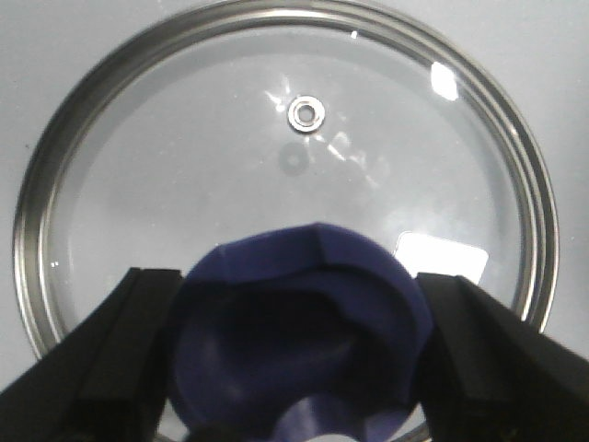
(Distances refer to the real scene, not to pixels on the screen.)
need distance point <423, 409> to point <510, 191>
Answer in a sentence.
=> Taking depth into account, point <423, 409> and point <510, 191> are 9.6 centimetres apart.
need distance point <537, 392> to point <460, 351>
Answer in a sentence.
=> Taking depth into account, point <537, 392> and point <460, 351> are 1.5 centimetres apart.
need distance point <428, 52> to point <456, 403>
Answer in a sentence.
=> Taking depth into account, point <428, 52> and point <456, 403> are 10.8 centimetres apart.
Nearer to camera: point <510, 191>, or point <300, 284>? Answer in a sentence.
=> From the camera's viewpoint, the closer of point <510, 191> and point <300, 284> is point <300, 284>.
which is deeper point <428, 52> or point <456, 403>
Answer in a sentence.
=> Comparing point <456, 403> and point <428, 52>, the more distant object is point <428, 52>.
